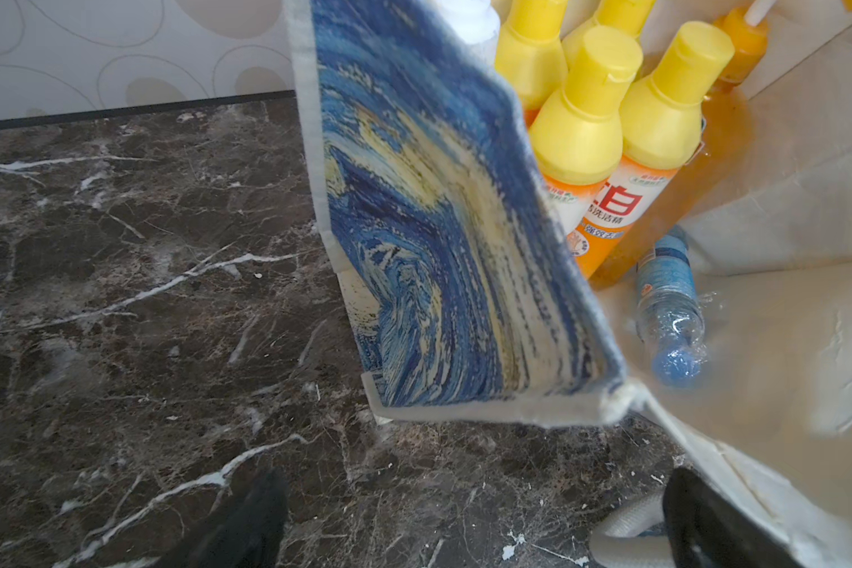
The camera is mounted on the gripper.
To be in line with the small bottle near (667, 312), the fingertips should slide 6 inches right.
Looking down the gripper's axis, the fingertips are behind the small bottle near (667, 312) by 8 inches.
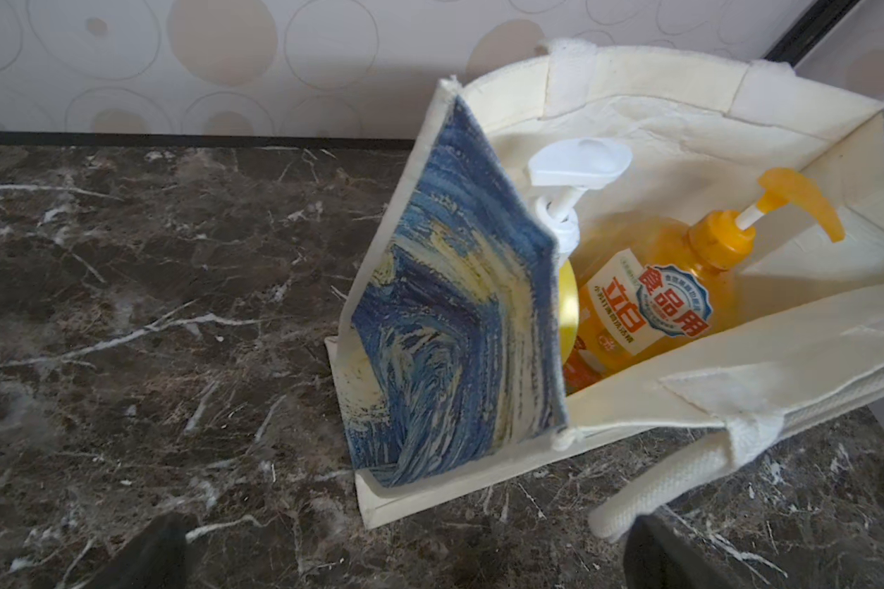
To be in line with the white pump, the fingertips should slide 3 inches right.
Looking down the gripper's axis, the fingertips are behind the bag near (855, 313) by 7 inches.
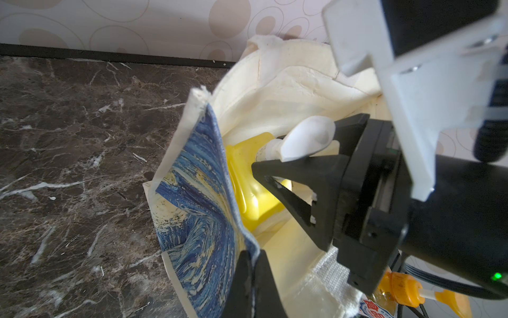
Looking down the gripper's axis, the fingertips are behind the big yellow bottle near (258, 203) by 3 inches.
